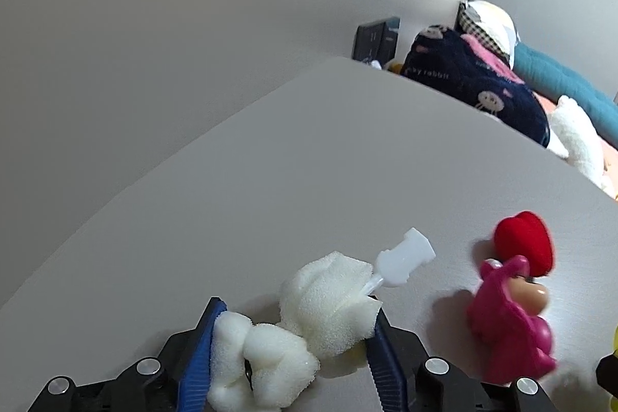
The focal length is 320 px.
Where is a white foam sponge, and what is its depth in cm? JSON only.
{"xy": [288, 344], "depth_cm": 9.5}
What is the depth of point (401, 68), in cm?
52.6
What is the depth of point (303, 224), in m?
0.18
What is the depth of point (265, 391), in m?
0.09
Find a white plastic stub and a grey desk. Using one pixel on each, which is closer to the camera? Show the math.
White plastic stub: at (406, 257), depth ≈ 13.0 cm
Grey desk: at (344, 154), depth ≈ 23.0 cm
Depths: 13.0 < 23.0
Answer: white plastic stub
